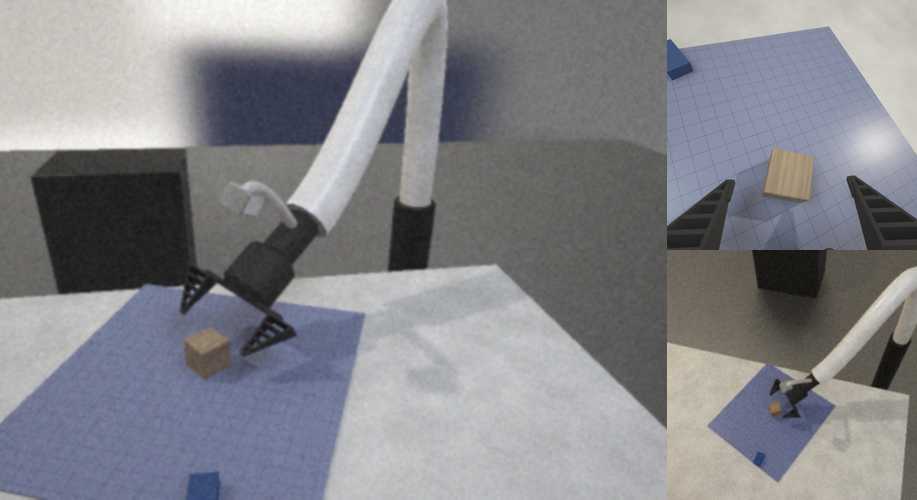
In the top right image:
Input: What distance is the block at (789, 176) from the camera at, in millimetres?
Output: About 157 millimetres
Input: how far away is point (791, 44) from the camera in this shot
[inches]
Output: About 10.9 inches
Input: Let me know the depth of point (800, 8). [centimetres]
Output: About 32.1 centimetres
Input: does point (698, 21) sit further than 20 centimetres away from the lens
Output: Yes
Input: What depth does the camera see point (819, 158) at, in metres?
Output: About 0.209 metres
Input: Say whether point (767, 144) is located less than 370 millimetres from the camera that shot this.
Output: Yes
